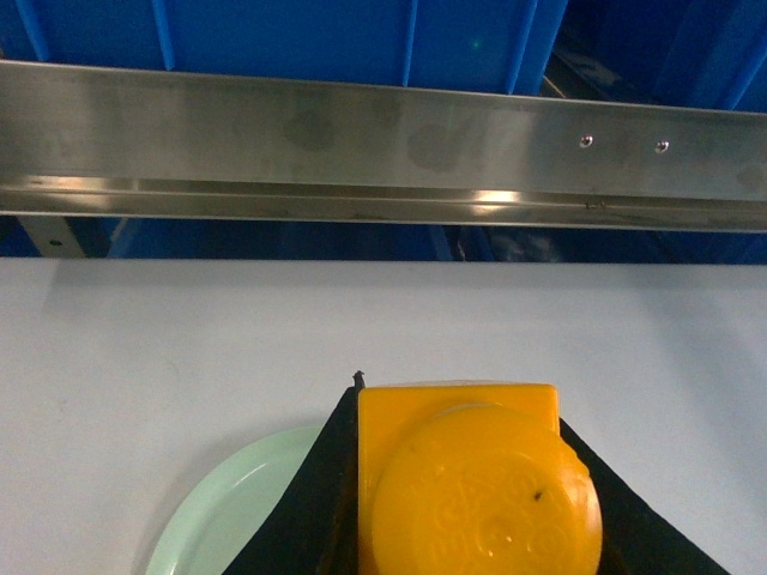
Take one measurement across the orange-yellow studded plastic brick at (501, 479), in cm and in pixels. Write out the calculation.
Physical size: about 3.2 cm
Opposite edges: (360, 479), (590, 479)
Size in pixels = 590 - 360 = 230 px
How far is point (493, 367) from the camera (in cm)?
39.0
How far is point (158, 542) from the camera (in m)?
0.264
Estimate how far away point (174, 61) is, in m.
0.266
